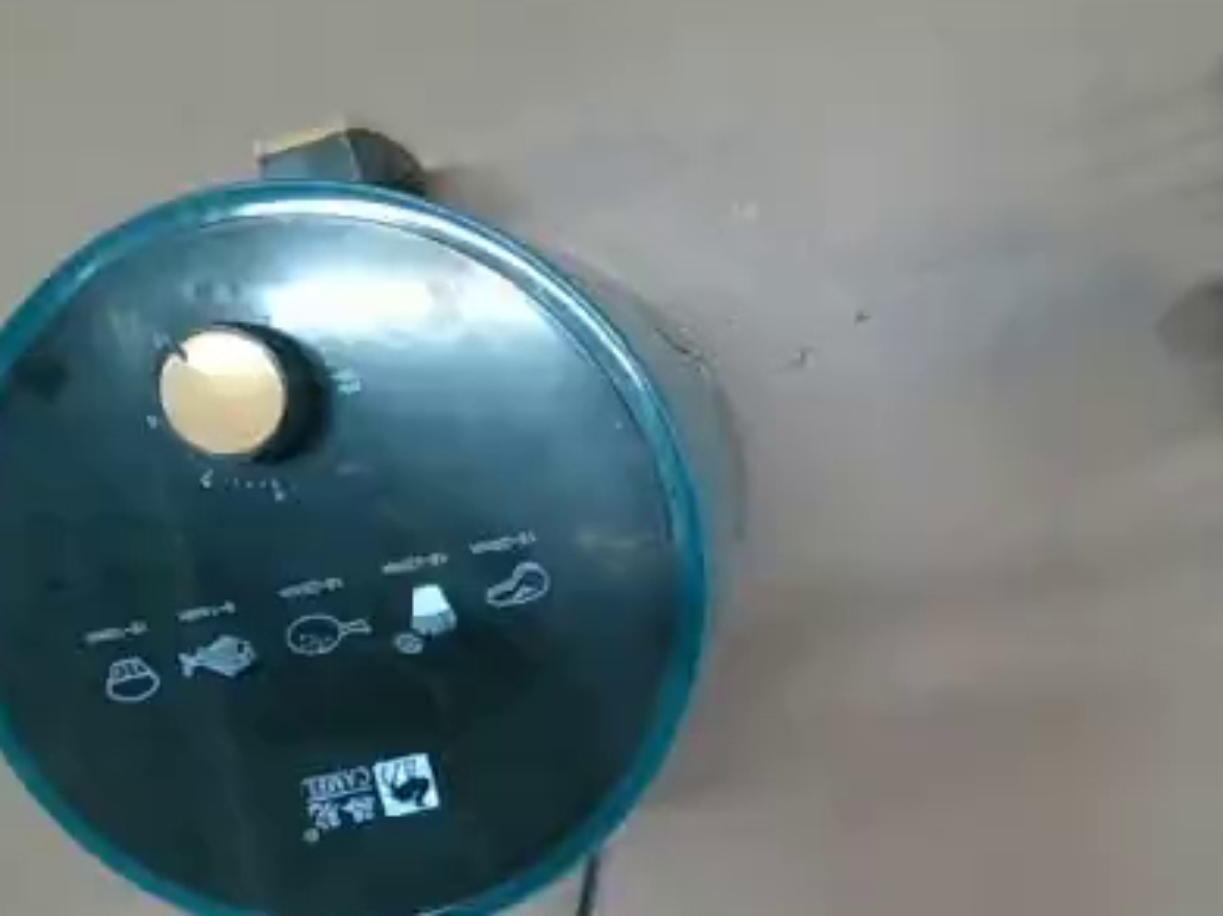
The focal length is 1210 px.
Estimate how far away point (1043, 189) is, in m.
0.550
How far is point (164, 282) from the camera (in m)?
0.312
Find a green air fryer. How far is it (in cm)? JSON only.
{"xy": [348, 686], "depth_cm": 33.0}
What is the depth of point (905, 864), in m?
0.609
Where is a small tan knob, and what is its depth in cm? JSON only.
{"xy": [229, 389], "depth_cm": 29.7}
